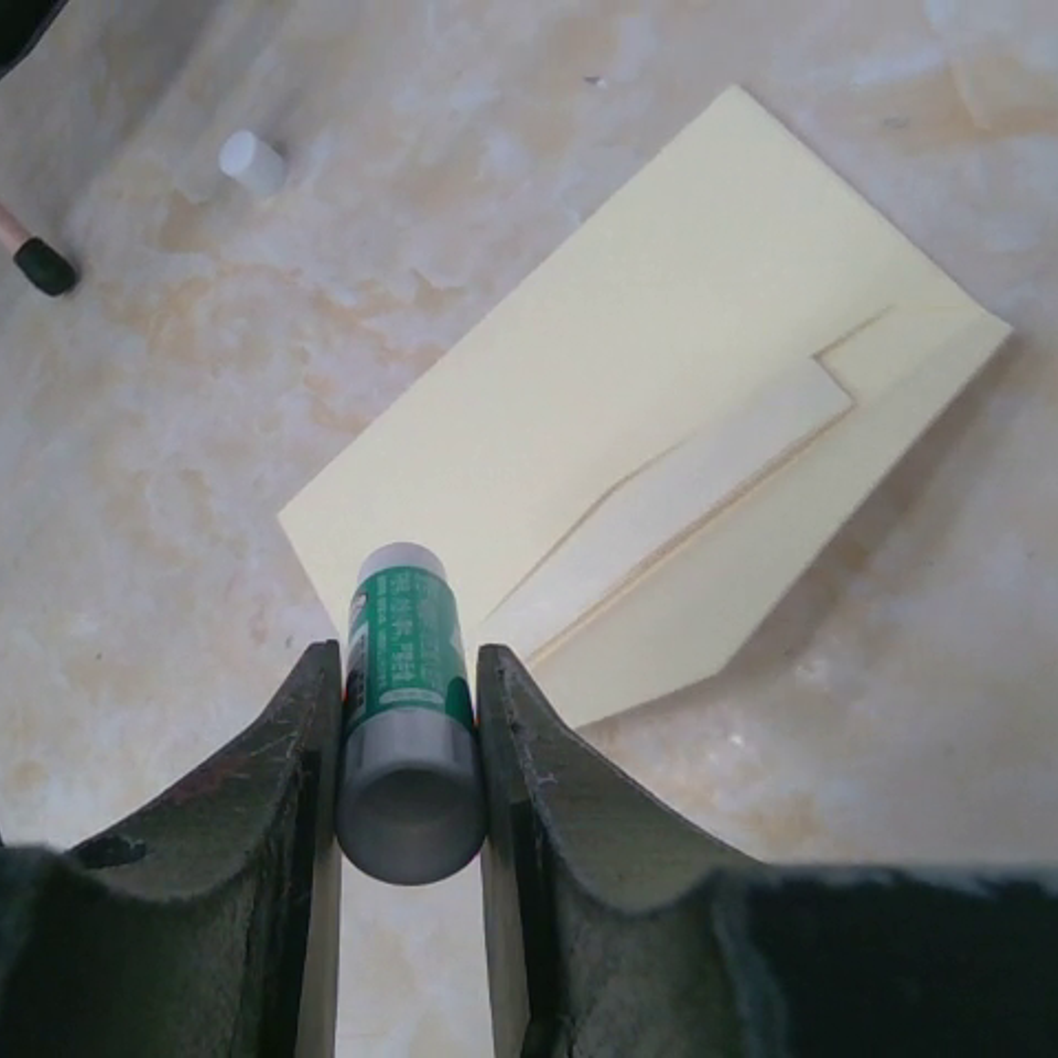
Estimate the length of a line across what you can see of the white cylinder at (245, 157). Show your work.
True span: about 2.8 cm
Endpoints: (225, 143), (282, 184)
Span in pixels = sqrt((282 - 225)^2 + (184 - 143)^2) = 70 px
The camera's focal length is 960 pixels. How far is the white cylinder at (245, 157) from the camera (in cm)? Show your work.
Distance from the camera = focal length * true span / span in pixels = 960 * 2.8 / 70 = 38.4 cm
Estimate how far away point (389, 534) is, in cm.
34.2
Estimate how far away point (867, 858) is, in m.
0.249
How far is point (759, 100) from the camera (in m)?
0.300
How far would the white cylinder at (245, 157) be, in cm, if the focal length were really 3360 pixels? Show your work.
Distance from the camera = focal length * true span / span in pixels = 3360 * 2.8 / 70 = 134.4 cm
